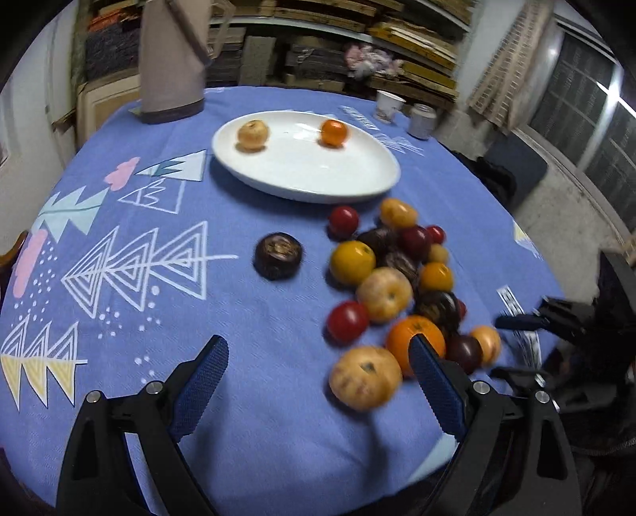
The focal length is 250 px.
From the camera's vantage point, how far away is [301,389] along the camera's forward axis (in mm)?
151

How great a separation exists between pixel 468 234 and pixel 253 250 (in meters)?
0.304

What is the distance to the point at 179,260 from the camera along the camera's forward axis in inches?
7.47

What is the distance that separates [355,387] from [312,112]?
577 millimetres

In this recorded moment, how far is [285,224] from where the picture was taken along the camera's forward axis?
0.243 meters

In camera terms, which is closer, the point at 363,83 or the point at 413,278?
the point at 413,278

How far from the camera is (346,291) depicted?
21.0 centimetres

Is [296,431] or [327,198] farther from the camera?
[327,198]

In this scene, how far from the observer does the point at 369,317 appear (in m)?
0.184

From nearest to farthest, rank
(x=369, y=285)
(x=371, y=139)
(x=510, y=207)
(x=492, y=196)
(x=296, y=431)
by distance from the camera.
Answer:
(x=296, y=431) → (x=369, y=285) → (x=371, y=139) → (x=492, y=196) → (x=510, y=207)

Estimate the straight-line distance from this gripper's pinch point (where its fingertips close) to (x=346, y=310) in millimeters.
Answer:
45

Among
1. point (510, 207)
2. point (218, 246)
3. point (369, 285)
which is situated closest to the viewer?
point (369, 285)

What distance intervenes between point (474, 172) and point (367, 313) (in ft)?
4.399

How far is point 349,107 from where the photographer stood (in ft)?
1.949

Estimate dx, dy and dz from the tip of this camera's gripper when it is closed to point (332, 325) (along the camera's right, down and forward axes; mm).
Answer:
(10, 4, 38)

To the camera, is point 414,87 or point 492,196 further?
point 414,87

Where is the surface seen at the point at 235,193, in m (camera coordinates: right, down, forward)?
(-0.095, -0.088, 0.258)

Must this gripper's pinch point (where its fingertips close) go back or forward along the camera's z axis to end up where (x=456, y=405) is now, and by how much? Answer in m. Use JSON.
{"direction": "back", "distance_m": 0.066}

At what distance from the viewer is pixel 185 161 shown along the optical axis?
282 mm

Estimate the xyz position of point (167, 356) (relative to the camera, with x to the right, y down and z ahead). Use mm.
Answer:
(-107, 61, 141)

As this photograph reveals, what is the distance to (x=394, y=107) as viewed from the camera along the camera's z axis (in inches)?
20.70

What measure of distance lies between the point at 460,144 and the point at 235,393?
6.602 feet

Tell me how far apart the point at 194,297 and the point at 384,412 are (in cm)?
16.7

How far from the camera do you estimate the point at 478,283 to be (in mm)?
257

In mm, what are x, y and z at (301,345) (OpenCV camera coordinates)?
(-13, 54, 172)

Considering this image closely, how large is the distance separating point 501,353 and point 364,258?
185 millimetres

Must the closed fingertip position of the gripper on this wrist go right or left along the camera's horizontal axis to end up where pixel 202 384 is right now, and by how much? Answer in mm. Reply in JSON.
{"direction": "left", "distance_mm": 47}
